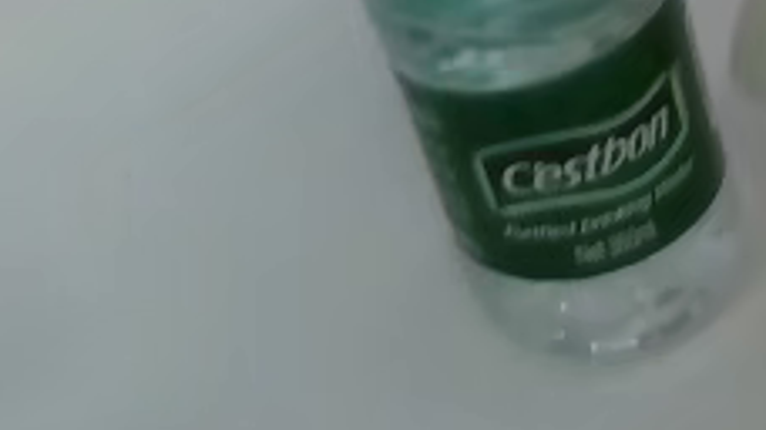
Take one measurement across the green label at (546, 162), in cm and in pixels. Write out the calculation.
Real size ≈ 5.4 cm
Edge pixels: (445, 195), (707, 110)
Apparent size = √((707 - 445)² + (195 - 110)²) = 275 px
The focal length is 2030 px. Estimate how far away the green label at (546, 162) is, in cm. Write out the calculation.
Distance from the camera = focal length × real size / apparent size = 2030 × 5.4 / 275 = 39.9 cm
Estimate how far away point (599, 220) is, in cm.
41.1
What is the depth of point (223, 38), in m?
0.586
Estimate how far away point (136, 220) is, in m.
0.543
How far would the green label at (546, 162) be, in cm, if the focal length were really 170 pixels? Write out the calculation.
Distance from the camera = focal length × real size / apparent size = 170 × 5.4 / 275 = 3.3 cm
